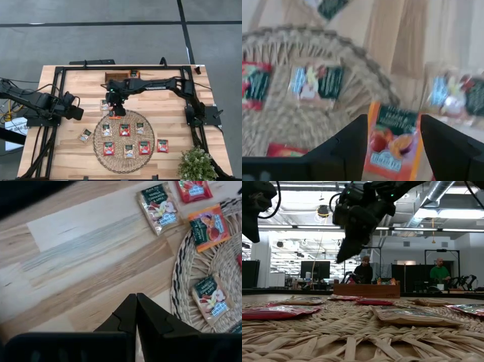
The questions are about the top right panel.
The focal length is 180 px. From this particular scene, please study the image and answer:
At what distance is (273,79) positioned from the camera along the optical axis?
25.2 cm

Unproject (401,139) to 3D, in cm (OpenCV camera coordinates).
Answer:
(4.2, 5.3, 18.7)

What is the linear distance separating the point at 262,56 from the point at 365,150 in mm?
242

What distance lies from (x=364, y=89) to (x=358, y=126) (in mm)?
131

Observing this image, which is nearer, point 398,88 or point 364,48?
point 398,88

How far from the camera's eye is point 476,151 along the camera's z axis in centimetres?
5.8

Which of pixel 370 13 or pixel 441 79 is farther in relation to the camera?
pixel 370 13

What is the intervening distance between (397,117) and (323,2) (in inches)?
7.92

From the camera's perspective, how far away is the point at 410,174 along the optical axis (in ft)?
0.58

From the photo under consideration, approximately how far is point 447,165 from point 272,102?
233 mm

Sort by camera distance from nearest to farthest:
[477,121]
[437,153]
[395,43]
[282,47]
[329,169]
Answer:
1. [329,169]
2. [437,153]
3. [477,121]
4. [395,43]
5. [282,47]

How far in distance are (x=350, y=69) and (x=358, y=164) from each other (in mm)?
161

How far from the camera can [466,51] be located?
19.9 cm

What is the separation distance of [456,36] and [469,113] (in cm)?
9.6

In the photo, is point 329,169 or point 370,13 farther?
point 370,13

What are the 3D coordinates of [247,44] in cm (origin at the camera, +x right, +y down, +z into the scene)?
(-17.4, -6.9, 27.8)

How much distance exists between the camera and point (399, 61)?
8.55 inches

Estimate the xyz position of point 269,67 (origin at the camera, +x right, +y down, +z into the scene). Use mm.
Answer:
(-131, -33, 258)

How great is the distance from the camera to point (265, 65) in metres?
0.26

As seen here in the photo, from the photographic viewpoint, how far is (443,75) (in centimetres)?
19.8

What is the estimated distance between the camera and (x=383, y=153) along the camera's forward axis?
0.616 ft

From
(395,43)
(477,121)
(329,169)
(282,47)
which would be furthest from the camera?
(282,47)

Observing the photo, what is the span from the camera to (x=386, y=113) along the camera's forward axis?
0.20 m
